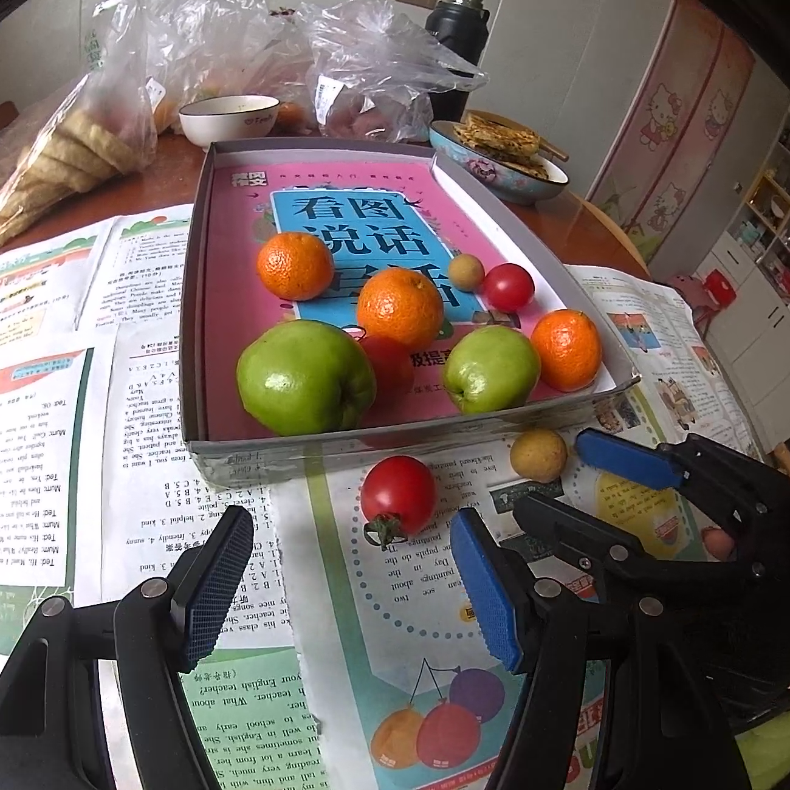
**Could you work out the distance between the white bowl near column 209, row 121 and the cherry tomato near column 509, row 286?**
My estimate is 32.9 cm.

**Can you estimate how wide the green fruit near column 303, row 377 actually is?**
4.5 cm or so.

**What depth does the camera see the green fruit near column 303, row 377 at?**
The green fruit near column 303, row 377 sits about 11.4 cm away.

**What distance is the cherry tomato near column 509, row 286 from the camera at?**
The depth is 19.8 cm.

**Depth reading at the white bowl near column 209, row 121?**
26.8 cm.

